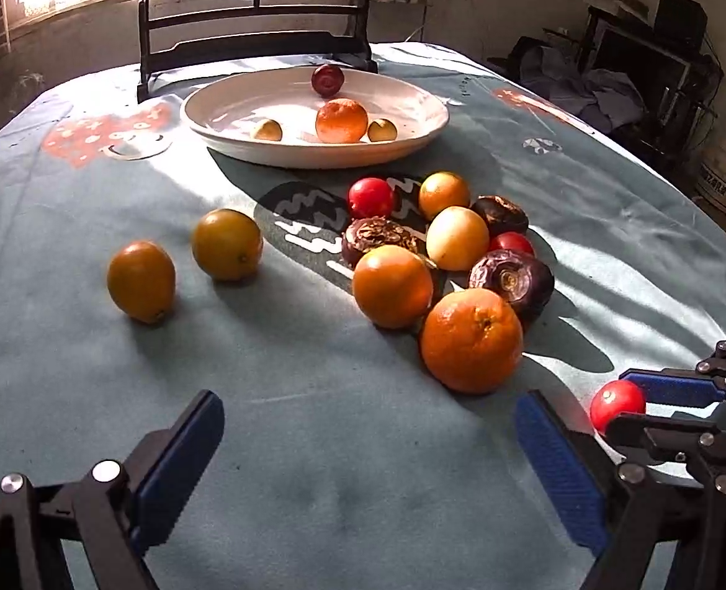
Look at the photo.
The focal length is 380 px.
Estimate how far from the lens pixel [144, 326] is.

That's 17.1 cm.

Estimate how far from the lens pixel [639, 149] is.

That's 83.1 cm.

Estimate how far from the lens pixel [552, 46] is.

That's 102.2 cm.

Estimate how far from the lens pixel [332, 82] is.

That's 37.9 cm.

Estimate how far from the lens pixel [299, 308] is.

That's 19.3 cm.

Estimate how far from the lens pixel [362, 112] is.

That's 29.3 cm.

